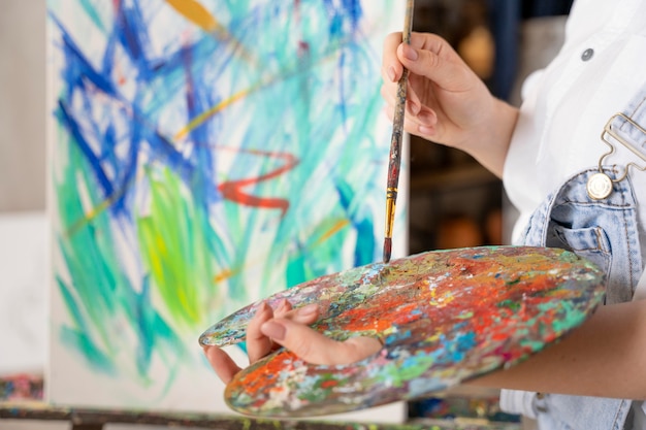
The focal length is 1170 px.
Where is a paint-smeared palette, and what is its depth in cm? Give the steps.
Pixel: (417, 327)
Edge pixels: (228, 386), (603, 274)
Size in pixels = sqrt((603 - 228)^2 + (386 - 274)^2) = 391 px
Physical size: about 36.0 cm
Depth = focal length * physical size / size in pixels = 1170 * 36.0 / 391 = 107.7 cm
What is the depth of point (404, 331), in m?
1.088
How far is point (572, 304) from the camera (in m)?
1.054
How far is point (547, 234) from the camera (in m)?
1.291
